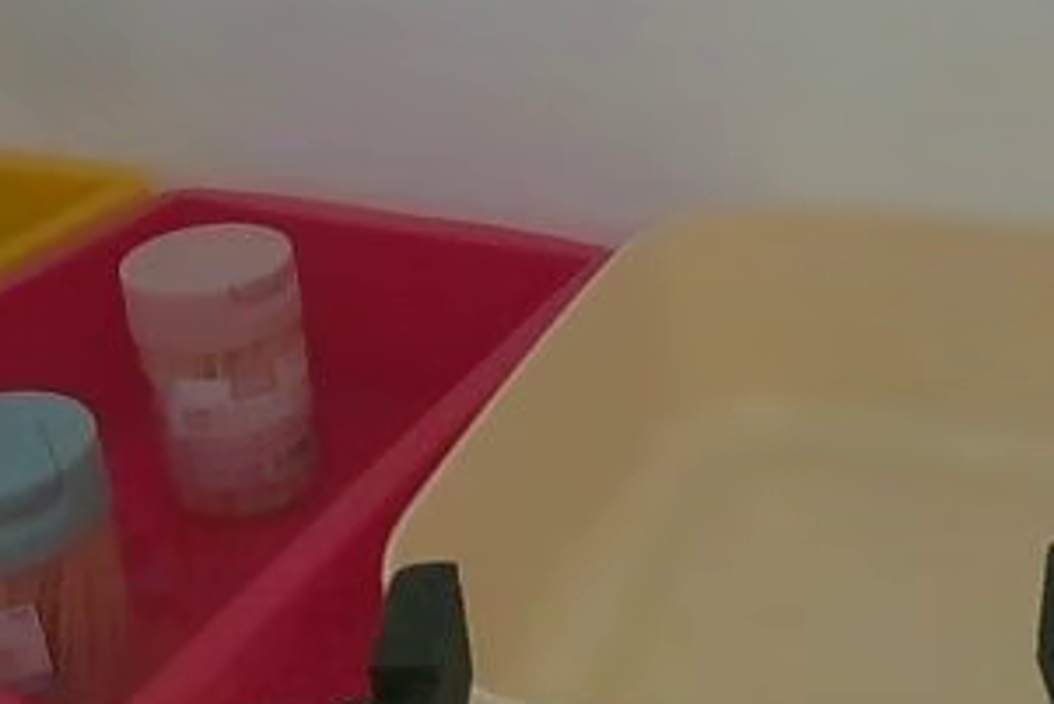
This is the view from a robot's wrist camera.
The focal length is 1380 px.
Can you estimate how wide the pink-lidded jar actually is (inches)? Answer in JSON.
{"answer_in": 1.8}
